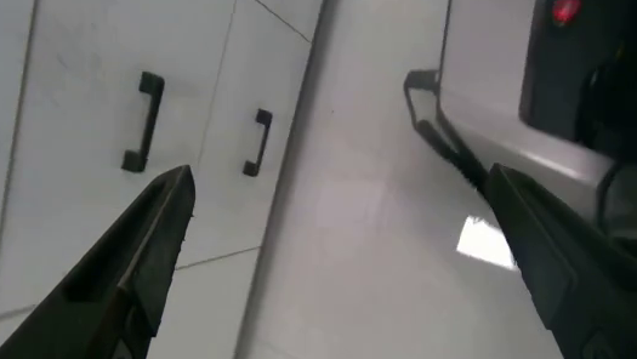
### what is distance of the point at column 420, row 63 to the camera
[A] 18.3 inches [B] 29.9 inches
B

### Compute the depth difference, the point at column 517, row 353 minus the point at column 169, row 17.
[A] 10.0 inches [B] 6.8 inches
A

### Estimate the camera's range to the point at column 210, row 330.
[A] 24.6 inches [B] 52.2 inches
A

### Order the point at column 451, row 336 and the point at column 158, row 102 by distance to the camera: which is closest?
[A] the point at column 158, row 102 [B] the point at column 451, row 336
A

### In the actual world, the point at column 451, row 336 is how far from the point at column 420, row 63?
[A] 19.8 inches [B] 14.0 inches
A

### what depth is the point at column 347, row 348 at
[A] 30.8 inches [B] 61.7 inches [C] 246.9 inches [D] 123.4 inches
A

